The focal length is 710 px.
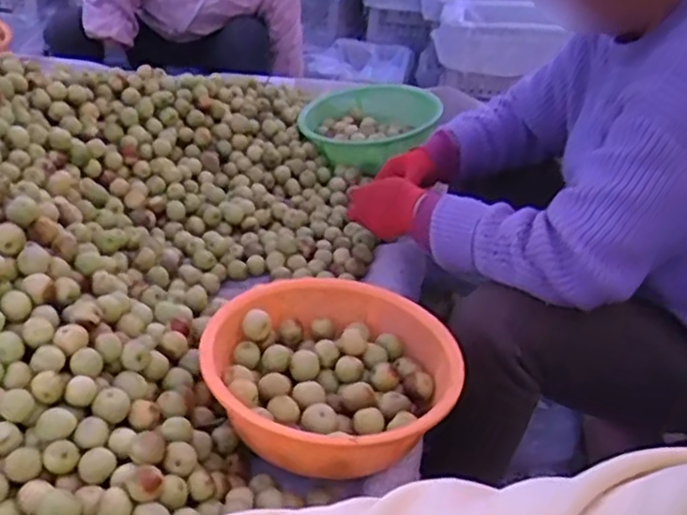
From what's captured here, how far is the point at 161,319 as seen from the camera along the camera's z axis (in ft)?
2.752

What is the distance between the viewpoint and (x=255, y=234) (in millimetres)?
1142

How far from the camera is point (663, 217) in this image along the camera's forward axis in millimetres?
790

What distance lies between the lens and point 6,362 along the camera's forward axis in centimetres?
67.6

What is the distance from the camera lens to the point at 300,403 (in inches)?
29.19

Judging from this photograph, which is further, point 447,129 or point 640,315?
point 447,129

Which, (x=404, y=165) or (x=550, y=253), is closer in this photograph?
(x=550, y=253)

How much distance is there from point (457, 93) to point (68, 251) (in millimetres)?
1877

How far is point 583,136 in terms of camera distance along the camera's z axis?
1.034 meters

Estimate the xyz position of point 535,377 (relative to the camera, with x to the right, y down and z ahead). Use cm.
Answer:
(23.2, 14.5, 86.3)

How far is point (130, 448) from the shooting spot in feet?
2.088

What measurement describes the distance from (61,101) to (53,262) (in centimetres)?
45.5

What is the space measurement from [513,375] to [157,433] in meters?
0.414

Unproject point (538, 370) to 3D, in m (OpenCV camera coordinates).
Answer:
(0.236, 0.137, 0.863)

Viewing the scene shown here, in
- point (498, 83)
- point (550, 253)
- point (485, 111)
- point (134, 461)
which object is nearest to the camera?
point (134, 461)

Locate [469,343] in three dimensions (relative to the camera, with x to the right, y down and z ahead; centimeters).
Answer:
(14.6, 9.9, 82.4)

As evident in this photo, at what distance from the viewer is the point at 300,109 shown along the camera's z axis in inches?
58.12

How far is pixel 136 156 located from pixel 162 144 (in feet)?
0.231

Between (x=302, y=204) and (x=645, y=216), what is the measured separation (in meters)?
0.621

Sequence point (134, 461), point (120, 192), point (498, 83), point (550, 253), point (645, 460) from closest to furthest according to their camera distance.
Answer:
point (645, 460) < point (134, 461) < point (550, 253) < point (120, 192) < point (498, 83)

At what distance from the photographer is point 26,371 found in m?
0.672

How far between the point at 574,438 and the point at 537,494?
30.01 inches

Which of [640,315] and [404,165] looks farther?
[404,165]
